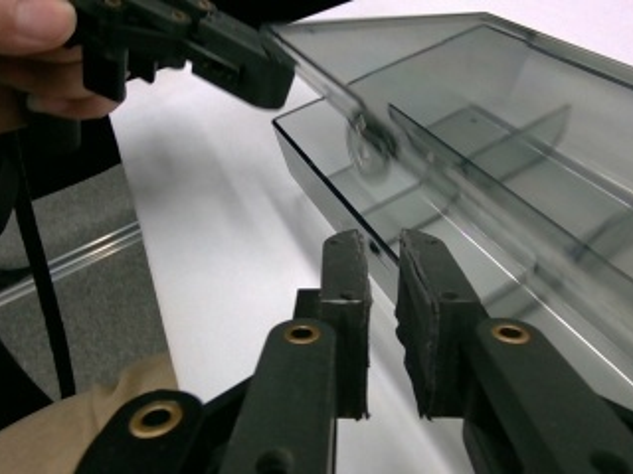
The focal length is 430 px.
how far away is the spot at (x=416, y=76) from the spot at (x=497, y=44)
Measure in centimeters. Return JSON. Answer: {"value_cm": 4.3}
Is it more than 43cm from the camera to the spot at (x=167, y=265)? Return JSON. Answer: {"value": false}
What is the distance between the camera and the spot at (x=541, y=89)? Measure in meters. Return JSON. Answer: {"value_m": 0.204}
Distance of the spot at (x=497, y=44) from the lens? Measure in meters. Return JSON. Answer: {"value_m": 0.209}
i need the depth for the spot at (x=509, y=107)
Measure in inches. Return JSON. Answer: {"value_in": 9.0}
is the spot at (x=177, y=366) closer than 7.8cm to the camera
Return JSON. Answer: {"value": false}
